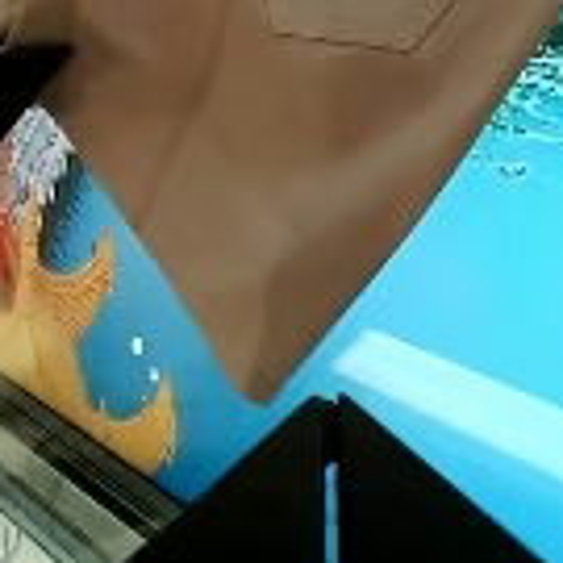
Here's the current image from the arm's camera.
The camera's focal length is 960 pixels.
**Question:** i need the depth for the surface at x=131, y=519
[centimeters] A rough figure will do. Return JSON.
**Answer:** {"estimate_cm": 51}

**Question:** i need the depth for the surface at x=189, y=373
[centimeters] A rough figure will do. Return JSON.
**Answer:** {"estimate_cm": 47}

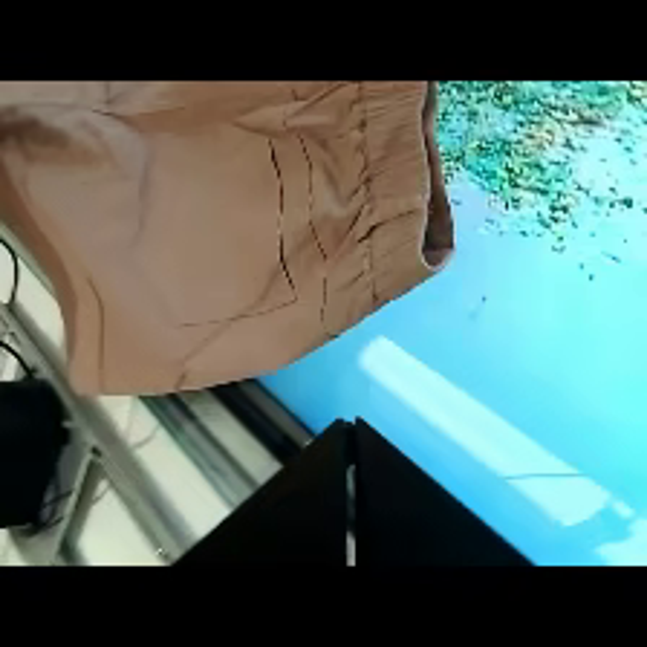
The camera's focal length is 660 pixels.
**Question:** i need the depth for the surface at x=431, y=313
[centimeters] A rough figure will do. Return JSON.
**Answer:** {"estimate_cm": 36}

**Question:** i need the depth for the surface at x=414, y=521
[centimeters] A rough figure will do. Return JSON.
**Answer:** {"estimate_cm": 11}

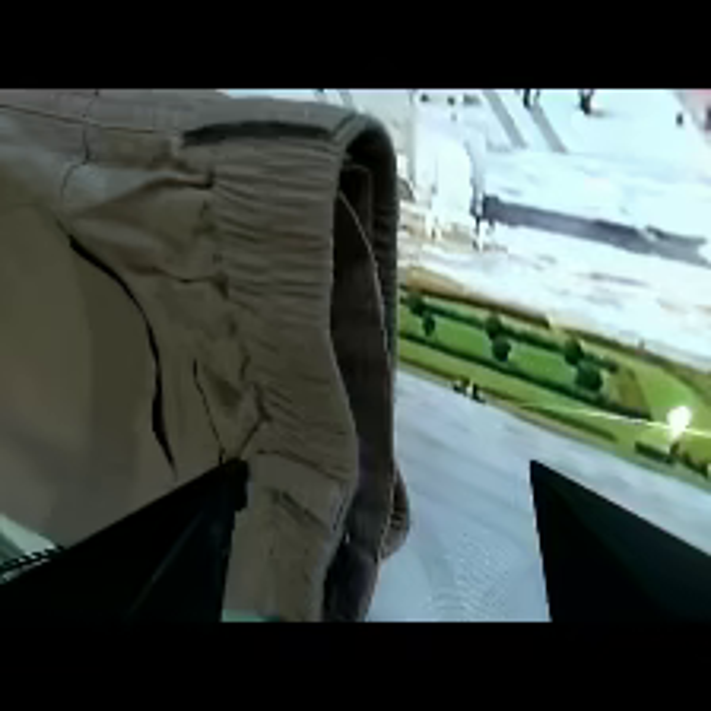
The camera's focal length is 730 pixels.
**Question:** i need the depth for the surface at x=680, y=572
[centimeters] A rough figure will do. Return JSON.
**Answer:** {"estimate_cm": 11}

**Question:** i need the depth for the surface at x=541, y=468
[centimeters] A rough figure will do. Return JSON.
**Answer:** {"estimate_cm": 16}

